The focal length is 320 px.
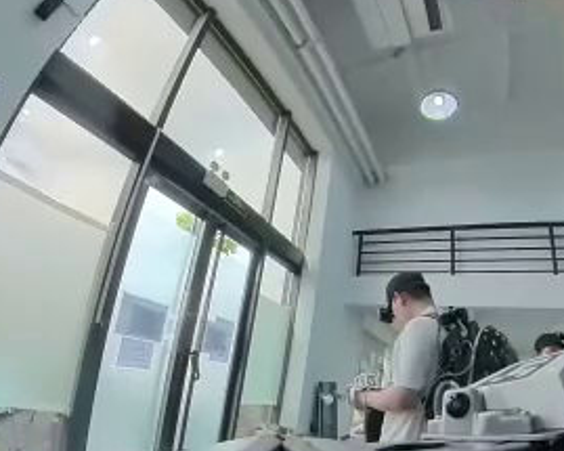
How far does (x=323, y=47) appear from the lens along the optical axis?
3.623 meters

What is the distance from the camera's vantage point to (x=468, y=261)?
442.5 cm

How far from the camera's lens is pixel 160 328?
2299mm

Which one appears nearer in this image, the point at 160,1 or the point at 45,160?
the point at 45,160

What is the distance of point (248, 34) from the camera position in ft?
11.007

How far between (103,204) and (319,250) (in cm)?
286.8

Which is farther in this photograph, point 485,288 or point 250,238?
point 485,288

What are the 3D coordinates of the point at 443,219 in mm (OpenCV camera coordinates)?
(2577, -161, 4827)

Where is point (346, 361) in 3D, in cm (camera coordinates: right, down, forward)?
(106.5, 217.5, 473.3)

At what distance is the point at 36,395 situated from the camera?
142.6cm

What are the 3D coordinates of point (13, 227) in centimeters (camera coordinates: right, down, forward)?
(-153.1, -4.8, 151.3)

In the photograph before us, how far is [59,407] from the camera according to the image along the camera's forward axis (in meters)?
1.520

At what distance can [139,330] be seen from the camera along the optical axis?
6.984 ft

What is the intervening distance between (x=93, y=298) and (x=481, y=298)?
4.756 meters

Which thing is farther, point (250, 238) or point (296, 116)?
point (296, 116)

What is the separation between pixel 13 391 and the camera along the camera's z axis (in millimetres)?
1322

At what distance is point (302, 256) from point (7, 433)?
3.695m

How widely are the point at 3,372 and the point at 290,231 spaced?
138.13 inches

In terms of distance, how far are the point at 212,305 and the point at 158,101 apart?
1.850 m

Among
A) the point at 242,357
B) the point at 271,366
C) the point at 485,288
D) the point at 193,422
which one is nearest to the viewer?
the point at 193,422

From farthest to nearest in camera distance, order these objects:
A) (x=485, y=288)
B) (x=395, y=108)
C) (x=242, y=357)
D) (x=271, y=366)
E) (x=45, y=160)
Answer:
(x=395, y=108)
(x=485, y=288)
(x=271, y=366)
(x=242, y=357)
(x=45, y=160)

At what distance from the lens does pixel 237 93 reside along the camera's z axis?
3.550 m

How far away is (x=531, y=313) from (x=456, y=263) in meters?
1.363
